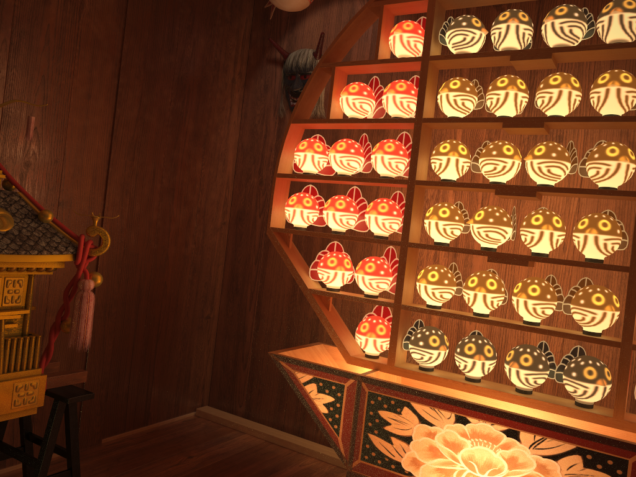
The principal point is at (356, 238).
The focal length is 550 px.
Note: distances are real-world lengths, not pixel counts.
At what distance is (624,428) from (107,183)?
222 centimetres

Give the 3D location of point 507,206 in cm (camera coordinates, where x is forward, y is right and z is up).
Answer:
(239, 66, 14)

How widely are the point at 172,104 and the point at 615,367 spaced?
7.63 feet

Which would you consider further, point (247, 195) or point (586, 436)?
point (247, 195)

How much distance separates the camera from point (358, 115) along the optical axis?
82.9 inches

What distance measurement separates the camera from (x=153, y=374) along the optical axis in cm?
278

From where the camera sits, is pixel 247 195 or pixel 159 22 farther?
pixel 247 195

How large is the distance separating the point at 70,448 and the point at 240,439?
1007 mm

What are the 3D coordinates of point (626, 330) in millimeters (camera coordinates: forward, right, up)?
(1585, 779, -266)

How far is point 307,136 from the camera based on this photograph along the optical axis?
2.93 metres

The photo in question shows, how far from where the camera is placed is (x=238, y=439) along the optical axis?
278 centimetres

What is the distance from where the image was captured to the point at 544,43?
2.36 m

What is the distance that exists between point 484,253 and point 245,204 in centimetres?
170

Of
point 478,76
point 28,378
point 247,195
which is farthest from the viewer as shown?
point 247,195

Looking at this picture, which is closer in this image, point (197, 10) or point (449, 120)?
point (449, 120)

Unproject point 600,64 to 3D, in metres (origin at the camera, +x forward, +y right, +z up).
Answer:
(2.24, 1.00, 0.71)

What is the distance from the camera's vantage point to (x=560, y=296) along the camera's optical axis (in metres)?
1.77

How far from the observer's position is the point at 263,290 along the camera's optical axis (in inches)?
119

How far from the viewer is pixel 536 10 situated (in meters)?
2.38

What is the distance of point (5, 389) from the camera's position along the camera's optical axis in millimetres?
1658

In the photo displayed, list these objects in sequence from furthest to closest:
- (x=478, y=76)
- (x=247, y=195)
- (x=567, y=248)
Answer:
(x=247, y=195) → (x=478, y=76) → (x=567, y=248)

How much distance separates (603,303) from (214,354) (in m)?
2.23

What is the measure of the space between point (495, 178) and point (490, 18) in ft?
3.41
